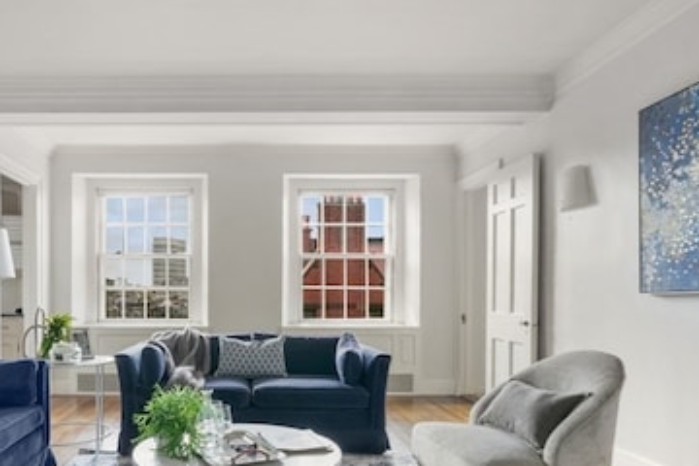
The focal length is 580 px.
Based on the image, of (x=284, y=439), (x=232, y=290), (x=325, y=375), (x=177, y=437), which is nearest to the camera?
(x=177, y=437)

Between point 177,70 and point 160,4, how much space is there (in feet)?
3.02

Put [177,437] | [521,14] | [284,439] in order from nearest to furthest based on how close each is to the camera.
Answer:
[177,437], [284,439], [521,14]

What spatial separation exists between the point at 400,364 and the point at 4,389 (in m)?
3.96

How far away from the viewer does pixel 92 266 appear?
5765 millimetres

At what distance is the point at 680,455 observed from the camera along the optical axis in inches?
129

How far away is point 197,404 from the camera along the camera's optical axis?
83.2 inches

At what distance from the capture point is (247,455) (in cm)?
210

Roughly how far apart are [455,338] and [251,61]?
353 centimetres

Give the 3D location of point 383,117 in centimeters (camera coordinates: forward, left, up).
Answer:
(461, -22, 84)

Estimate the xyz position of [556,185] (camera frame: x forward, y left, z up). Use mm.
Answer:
(4481, -1404, 302)

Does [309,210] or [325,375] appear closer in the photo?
[325,375]

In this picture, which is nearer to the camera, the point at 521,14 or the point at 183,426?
the point at 183,426

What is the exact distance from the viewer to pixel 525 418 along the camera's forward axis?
8.42 ft

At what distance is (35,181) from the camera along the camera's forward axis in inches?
203

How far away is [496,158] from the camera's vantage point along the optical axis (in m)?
5.49

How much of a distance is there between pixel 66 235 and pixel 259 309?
2.09 m

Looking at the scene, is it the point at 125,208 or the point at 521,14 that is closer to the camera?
the point at 521,14

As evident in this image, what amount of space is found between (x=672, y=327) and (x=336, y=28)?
97.5 inches

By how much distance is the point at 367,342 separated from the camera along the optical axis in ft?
19.4

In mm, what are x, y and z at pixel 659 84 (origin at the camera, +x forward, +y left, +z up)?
(3613, -1622, 769)

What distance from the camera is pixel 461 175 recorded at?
620 cm

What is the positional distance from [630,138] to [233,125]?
2642 mm
